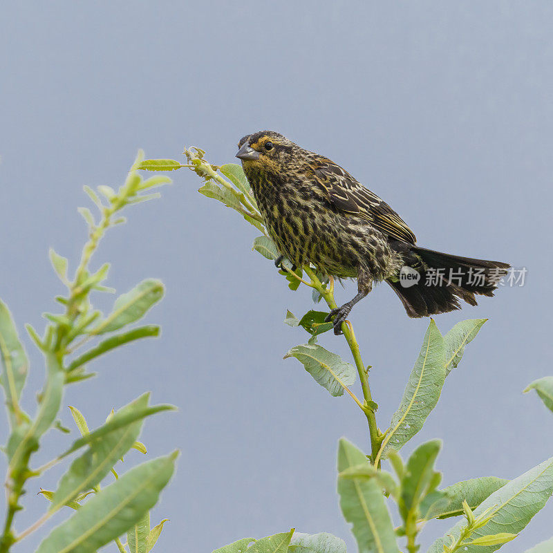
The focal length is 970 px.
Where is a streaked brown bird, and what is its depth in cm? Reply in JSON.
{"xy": [352, 232], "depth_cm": 55.4}
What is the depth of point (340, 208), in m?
0.560
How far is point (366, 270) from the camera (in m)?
0.550
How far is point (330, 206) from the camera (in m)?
0.560
